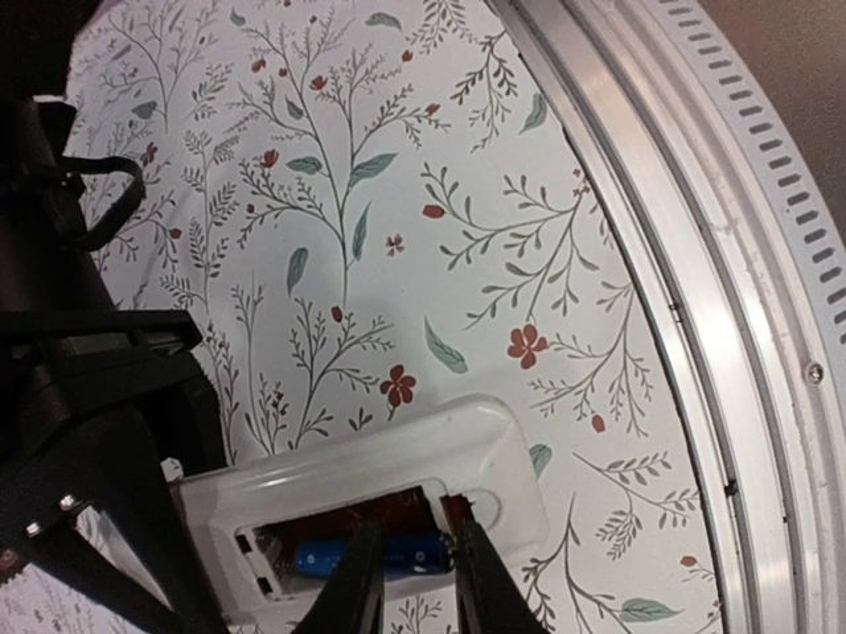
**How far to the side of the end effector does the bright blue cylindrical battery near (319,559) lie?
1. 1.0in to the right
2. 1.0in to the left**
2

